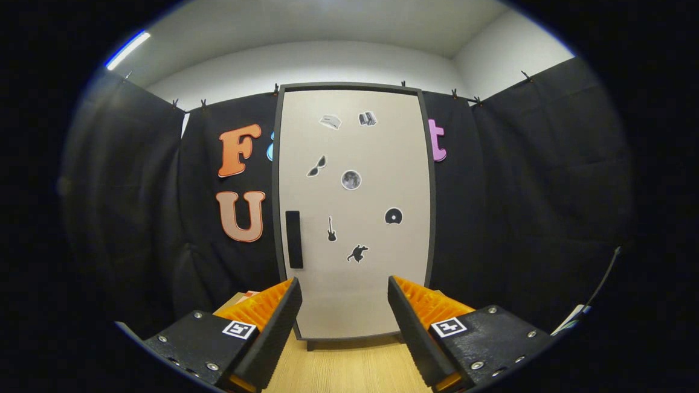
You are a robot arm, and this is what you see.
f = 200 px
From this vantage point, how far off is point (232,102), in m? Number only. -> 0.95
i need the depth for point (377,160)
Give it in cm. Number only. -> 39
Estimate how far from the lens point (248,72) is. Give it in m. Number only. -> 1.09
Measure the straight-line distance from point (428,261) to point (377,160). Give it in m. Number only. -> 0.28
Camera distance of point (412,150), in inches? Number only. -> 16
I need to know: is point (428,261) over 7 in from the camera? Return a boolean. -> True
